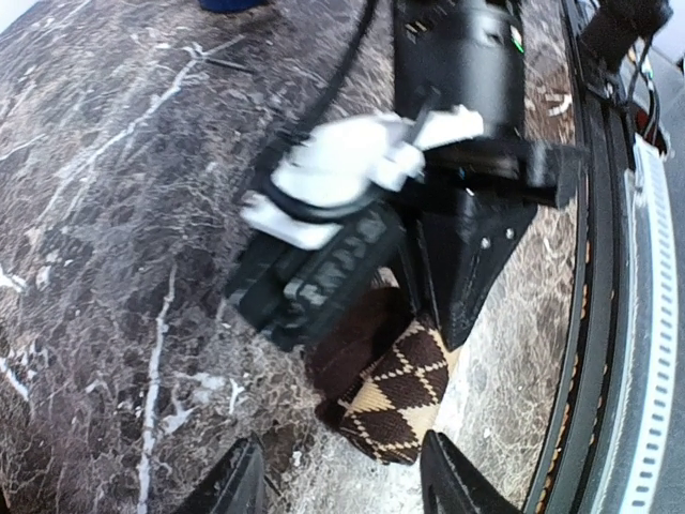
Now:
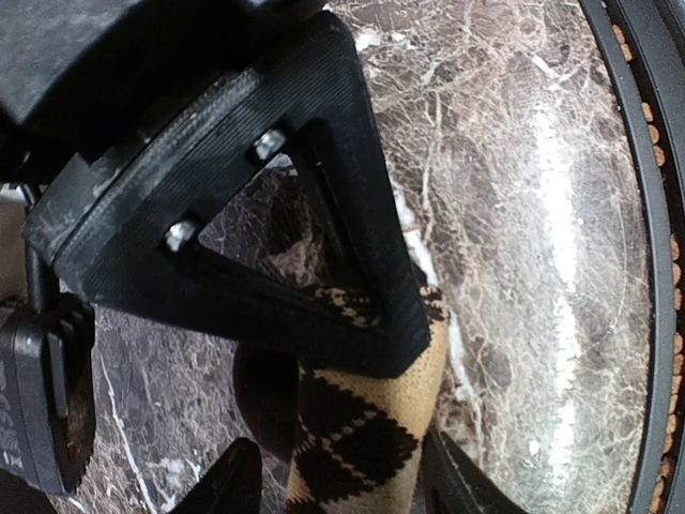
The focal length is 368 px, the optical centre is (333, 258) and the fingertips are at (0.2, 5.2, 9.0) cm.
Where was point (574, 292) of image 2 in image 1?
[525, 356]
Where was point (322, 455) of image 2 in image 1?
[415, 376]
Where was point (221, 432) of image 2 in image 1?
[283, 365]
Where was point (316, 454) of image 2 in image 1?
[411, 375]
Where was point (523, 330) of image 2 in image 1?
[498, 364]
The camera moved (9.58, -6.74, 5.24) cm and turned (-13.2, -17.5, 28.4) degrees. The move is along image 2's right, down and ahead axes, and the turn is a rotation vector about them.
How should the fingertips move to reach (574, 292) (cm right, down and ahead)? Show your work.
Same point in image 1: (525, 356)
Lens distortion: too large to triangulate
Depth by eye ≈ 9.9 cm
Right of the camera ≈ 7.6 cm
Down from the camera ≈ 1.1 cm
Offset = (right, down, depth) - fingertips = (7.6, 1.1, 9.9) - (0.2, 5.2, 9.0) = (7.4, -4.1, 0.9) cm
Between the fingers? no
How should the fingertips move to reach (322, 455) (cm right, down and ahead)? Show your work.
Same point in image 1: (415, 376)
Lens distortion: significant, but it mostly cancels in the depth
Corrected for the turn = (415, 376) rotated by (13.2, 17.5, -28.4) degrees = (569, 213)
Disparity in x = 569 - 322 = 247 px
Pixels from centre = 569 - 333 = 236 px
Depth = (focal length × move right - pixels from centre × move ahead) / disparity = (368 × 9.58 - 236 × 5.24) / 247 = (3525.44 - 1236.64) / 247 = 2288.8 / 247 = 9.3 cm
Right of the camera ≈ -0.3 cm
Down from the camera ≈ 5.5 cm
Offset = (right, down, depth) - fingertips = (-0.3, 5.5, 9.3) - (0.2, 5.2, 9.0) = (-0.5, 0.3, 0.3) cm
Between the fingers? yes
